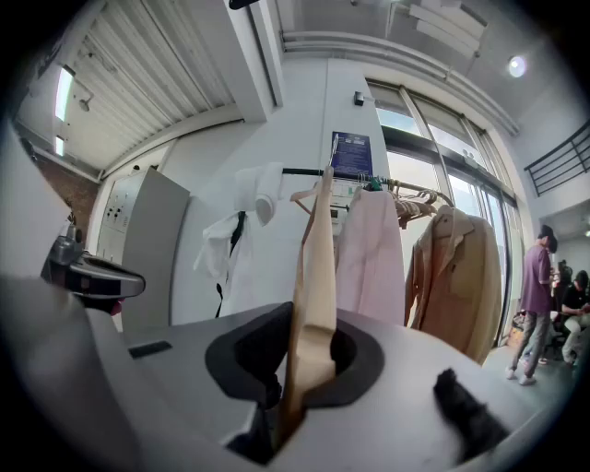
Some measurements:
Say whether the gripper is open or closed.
Closed around an object.

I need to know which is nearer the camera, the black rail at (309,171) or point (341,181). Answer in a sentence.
Looking at the black rail at (309,171) and point (341,181), what sits nearer the lens is the black rail at (309,171).

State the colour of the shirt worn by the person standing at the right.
The standing person's shirt is purple.

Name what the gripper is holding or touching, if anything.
A wooden clothes hanger.

